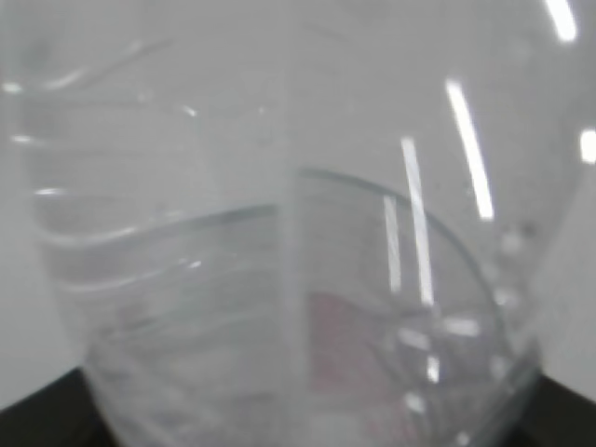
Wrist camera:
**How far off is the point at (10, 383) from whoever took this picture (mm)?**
About 377 mm.

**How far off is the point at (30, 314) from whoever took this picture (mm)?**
About 396 mm.

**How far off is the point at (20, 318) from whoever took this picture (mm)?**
About 395 mm.

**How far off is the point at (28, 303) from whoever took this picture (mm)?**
About 399 mm.

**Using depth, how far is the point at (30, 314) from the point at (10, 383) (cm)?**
About 5.6 cm.

